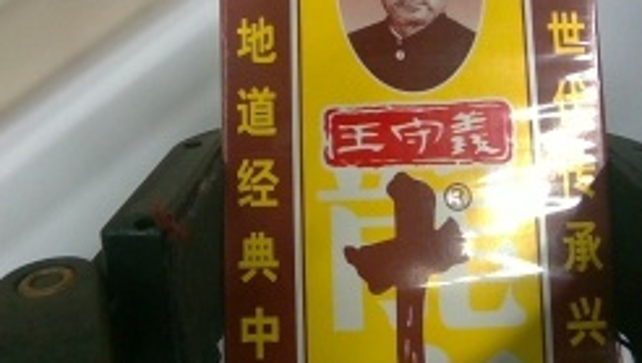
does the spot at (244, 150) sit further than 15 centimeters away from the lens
nope
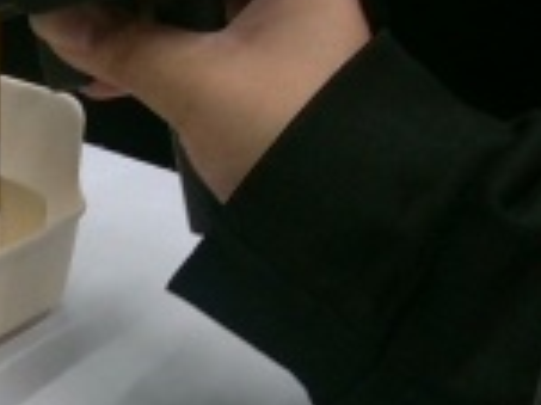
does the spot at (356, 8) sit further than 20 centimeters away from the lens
yep
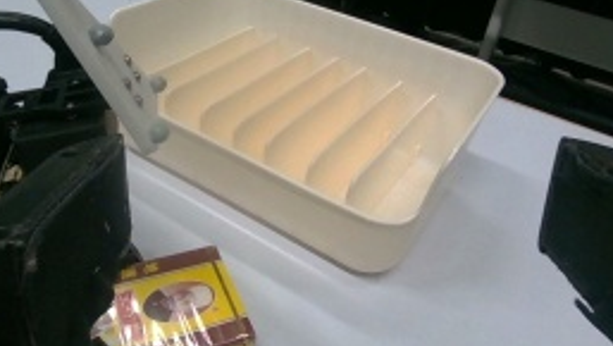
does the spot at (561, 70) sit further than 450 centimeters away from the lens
nope
